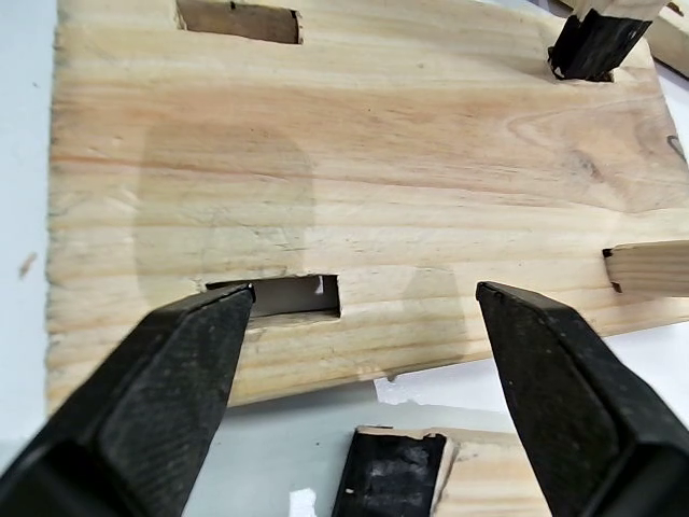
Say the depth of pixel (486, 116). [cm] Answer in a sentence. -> The range from the camera to pixel (486, 116) is 13.6cm.
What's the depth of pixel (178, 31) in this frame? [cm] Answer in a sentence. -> Pixel (178, 31) sits 11.1cm from the camera.
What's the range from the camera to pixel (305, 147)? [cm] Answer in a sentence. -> Pixel (305, 147) sits 11.3cm from the camera.
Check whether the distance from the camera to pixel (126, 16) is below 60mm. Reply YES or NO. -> NO
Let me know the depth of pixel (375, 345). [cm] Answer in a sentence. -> The z-distance from the camera to pixel (375, 345) is 10.5cm.
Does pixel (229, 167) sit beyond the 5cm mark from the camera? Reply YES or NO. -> YES
